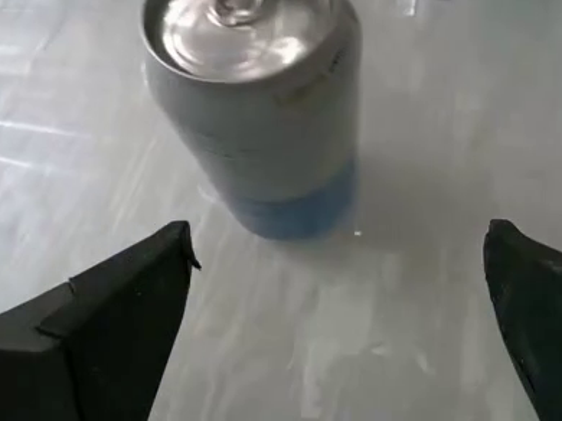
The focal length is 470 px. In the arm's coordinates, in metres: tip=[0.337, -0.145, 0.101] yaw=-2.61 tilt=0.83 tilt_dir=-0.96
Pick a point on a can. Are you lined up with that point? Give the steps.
Can: pixel (251, 18)
Where the gripper would land if lowered vertically: (345, 322)
Error right in the image ≈ -0.020 m
Error up in the image ≈ 0.053 m
Image right, in the arm's axes = (cos(yaw), sin(yaw)) = (cos(-2.61), sin(-2.61)) = (-0.862, -0.507)
Image up, in the arm's axes = (-sin(yaw), cos(yaw)) = (0.507, -0.862)
Move = error right * image right + error up * image up = -0.020 * (-0.862, -0.507) + 0.053 * (0.507, -0.862) = (0.044, -0.036) m
New position = tip + move = (0.337, -0.145) + (0.044, -0.036) = (0.381, -0.181) m
Distance to move = sqrt(0.044^2 + (-0.036)^2) = 0.057 m
Lined up (within 0.02 m)? 0.057 >= 0.02, so no
